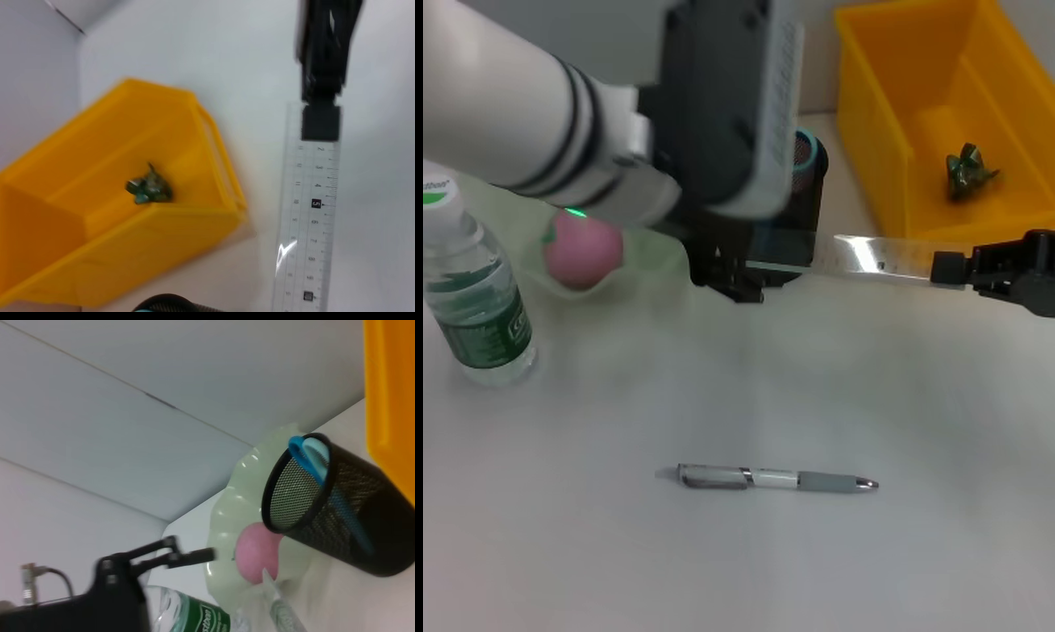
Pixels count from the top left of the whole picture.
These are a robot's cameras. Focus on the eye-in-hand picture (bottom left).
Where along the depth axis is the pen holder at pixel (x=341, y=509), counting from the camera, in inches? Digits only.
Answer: 11.5
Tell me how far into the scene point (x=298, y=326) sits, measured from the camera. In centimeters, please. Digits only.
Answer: 41.1
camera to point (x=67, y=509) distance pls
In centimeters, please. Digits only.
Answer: 88.2
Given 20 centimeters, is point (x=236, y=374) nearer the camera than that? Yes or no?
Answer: no
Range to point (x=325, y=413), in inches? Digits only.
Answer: 20.2
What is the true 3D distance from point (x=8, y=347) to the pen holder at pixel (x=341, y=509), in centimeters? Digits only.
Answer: 47.6
